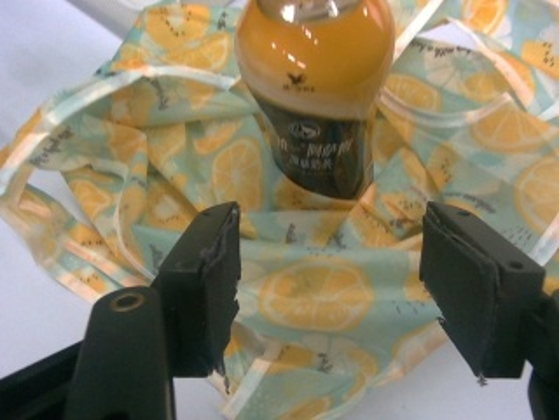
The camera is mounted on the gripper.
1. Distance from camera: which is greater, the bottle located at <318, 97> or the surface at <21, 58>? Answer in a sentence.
Given the bottle located at <318, 97> and the surface at <21, 58>, the farther one from the lens is the surface at <21, 58>.
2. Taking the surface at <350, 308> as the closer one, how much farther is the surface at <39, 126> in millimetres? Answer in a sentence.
The depth of the surface at <39, 126> exceeds that of the surface at <350, 308> by 50 mm.
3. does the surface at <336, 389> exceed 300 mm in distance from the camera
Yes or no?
No
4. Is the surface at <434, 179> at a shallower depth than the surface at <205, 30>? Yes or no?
Yes
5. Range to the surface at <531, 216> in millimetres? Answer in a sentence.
The depth of the surface at <531, 216> is 156 mm.
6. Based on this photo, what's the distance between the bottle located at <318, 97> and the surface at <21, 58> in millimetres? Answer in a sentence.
The estimated distance from the surface at <21, 58> to the bottle located at <318, 97> is 339 mm.
